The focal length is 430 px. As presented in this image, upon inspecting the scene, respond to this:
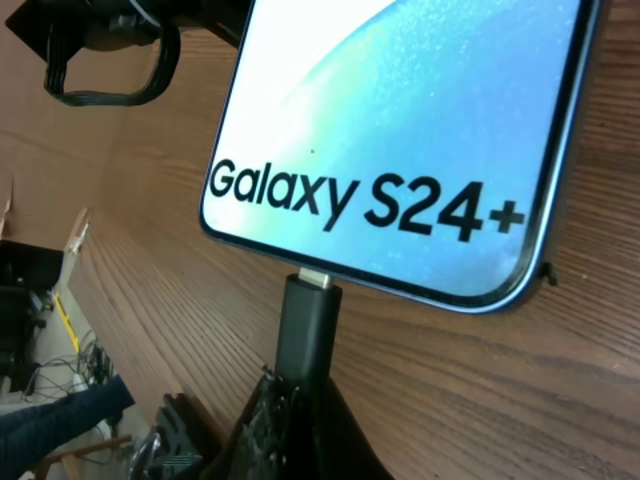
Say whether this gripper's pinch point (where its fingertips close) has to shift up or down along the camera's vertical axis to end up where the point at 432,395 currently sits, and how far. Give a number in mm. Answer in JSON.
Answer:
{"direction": "down", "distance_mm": 54}

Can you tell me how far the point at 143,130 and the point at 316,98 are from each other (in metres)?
0.603

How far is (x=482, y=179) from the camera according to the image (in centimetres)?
6.2

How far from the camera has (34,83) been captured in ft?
1.882

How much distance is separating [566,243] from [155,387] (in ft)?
1.328

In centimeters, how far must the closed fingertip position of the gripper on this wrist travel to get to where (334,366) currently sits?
21.2

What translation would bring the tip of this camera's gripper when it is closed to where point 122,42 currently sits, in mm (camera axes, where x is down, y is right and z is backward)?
(-120, -82, -87)

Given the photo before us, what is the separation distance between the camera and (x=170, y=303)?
0.463 m

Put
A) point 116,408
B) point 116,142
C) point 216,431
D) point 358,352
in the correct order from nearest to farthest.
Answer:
point 358,352 → point 216,431 → point 116,142 → point 116,408

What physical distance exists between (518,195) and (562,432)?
195mm

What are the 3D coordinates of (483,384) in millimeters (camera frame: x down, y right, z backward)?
(77, 87, -232)

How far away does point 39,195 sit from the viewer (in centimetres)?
62.7

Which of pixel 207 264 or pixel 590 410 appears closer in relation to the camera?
pixel 590 410

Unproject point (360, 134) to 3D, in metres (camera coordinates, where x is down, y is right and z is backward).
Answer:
(-0.019, 0.007, -0.077)

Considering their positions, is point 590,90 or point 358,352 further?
point 358,352

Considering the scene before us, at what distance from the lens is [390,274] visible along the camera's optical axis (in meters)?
0.068

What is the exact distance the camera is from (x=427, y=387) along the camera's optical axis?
252mm

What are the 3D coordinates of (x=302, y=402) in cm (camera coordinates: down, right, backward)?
(2.9, -0.3, -7.7)

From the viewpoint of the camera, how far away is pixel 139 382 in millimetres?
472

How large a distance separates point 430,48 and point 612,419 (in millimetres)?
198

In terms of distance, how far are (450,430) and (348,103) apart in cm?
21.5

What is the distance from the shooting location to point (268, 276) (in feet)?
1.196

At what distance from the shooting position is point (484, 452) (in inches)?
8.83

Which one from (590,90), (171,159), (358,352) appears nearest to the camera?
(590,90)

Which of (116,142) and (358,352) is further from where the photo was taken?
(116,142)

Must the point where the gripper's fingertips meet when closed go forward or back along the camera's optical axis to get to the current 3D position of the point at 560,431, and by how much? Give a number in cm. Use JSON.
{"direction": "forward", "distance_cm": 10.9}
